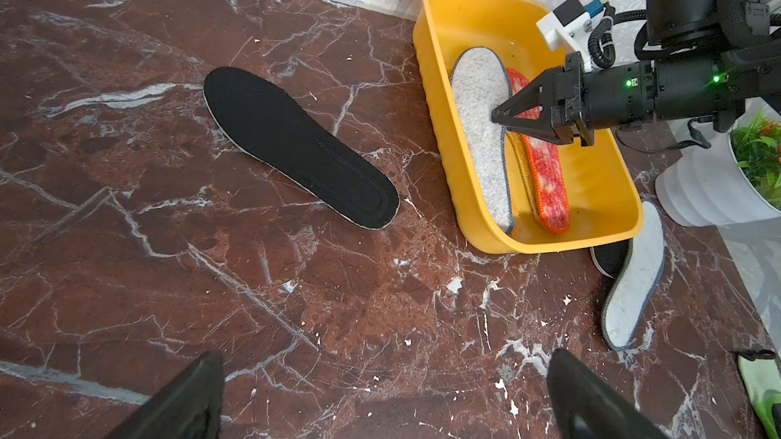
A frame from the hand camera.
Query: will need to grip the black insole near (261, 118), how wide is it
Result: My estimate is 6.5 centimetres.
Query: Looking at this picture, how long is the black insole near (261, 118)?
Result: Roughly 23.7 centimetres at its longest.
